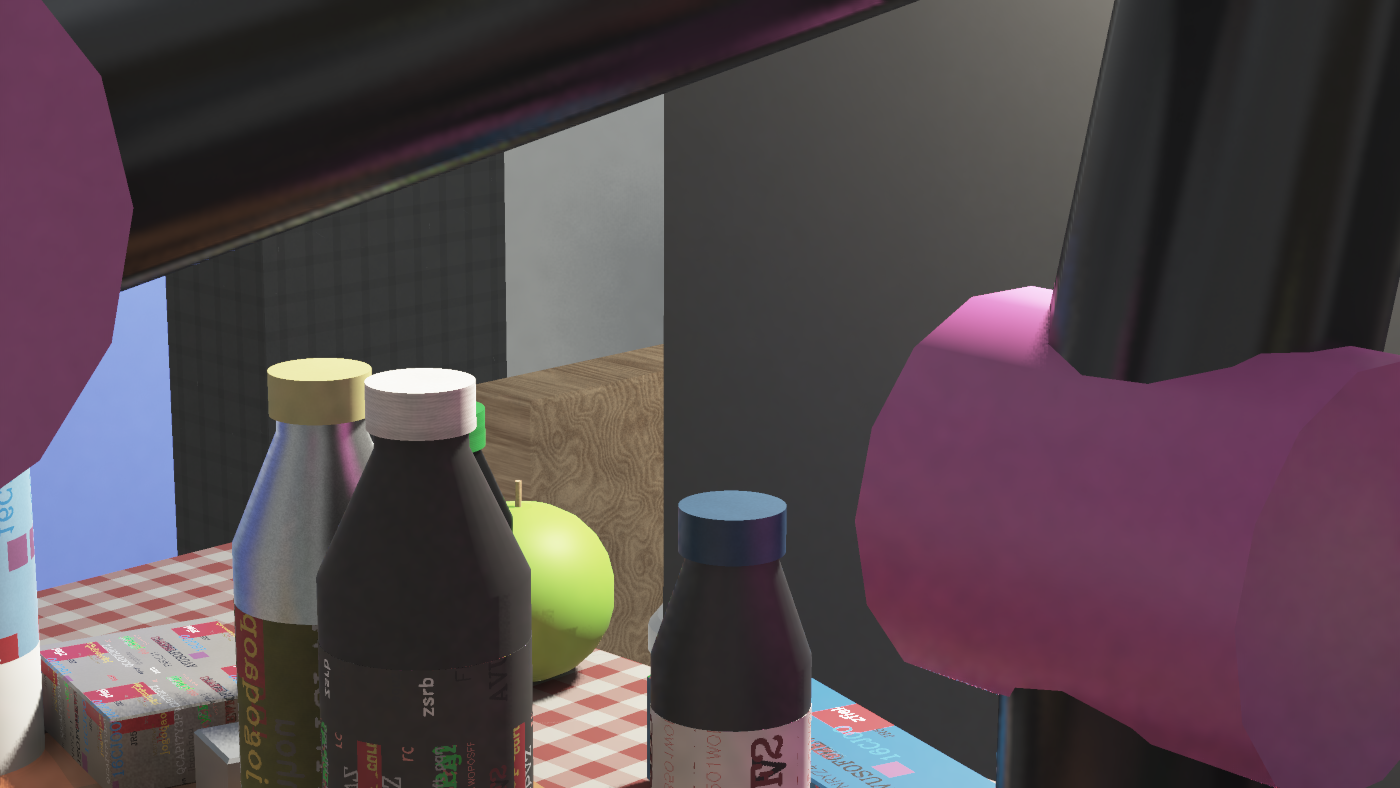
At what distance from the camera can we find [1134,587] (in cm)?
59.4

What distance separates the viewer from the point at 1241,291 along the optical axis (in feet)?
1.992

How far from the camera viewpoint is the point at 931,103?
4.032 ft

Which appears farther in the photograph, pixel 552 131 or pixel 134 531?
pixel 134 531

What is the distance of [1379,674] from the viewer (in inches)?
24.41

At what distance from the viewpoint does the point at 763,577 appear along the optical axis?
712mm

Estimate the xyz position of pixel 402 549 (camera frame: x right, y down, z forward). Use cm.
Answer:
(-7.9, 4.1, 69.1)

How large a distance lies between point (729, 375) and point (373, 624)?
67.3 centimetres

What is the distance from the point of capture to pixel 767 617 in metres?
0.711

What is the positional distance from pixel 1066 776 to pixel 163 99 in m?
0.294

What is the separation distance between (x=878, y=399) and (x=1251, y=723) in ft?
2.304

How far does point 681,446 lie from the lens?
138.6 centimetres

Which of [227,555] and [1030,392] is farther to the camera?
[227,555]

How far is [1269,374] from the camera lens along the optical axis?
600 millimetres

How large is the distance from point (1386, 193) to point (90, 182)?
12.52 inches

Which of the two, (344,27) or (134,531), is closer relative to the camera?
(344,27)

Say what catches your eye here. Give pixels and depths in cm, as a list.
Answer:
- box [140, 699]: 89.3 cm

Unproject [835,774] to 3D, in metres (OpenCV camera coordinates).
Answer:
(0.042, 0.118, 0.807)
